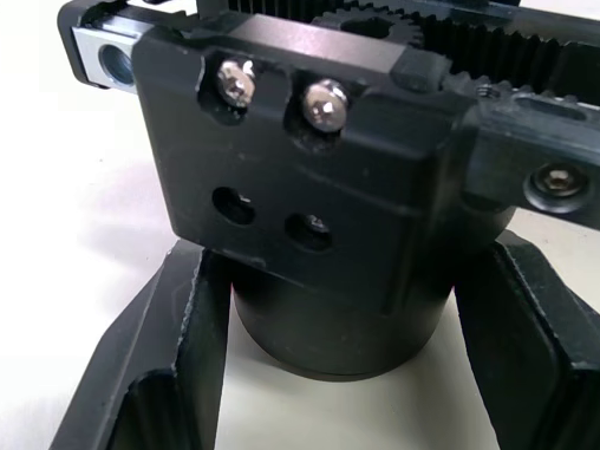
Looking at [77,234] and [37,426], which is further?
[77,234]

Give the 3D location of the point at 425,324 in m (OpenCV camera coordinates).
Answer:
(0.021, 0.017, 0.080)

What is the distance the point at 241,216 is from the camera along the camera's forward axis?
6.2 centimetres

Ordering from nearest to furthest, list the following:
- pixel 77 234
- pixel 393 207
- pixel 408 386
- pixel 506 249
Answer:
pixel 393 207 < pixel 506 249 < pixel 408 386 < pixel 77 234

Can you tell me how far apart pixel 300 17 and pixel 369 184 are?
4.0 centimetres

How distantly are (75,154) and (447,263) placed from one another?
114mm

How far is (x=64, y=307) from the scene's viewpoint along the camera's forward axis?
10.1cm

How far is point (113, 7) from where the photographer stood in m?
0.068

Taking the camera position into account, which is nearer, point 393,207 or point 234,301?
point 393,207

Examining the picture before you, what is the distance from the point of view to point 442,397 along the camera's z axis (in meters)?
0.092

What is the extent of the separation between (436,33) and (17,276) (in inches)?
3.97

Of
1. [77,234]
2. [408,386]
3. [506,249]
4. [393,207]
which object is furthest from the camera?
[77,234]

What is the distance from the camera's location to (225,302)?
0.081 m

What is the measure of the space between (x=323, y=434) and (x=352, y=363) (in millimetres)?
15

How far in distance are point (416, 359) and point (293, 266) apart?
0.158 ft

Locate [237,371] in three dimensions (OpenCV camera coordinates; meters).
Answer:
(-0.012, 0.029, 0.094)

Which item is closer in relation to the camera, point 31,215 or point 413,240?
point 413,240

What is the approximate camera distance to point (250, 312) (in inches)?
3.28

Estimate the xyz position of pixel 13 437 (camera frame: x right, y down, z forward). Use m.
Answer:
(-0.050, 0.037, 0.083)

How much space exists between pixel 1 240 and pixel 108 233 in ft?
0.083

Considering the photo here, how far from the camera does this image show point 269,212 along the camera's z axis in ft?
0.189

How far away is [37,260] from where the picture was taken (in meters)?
0.109

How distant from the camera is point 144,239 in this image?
115mm
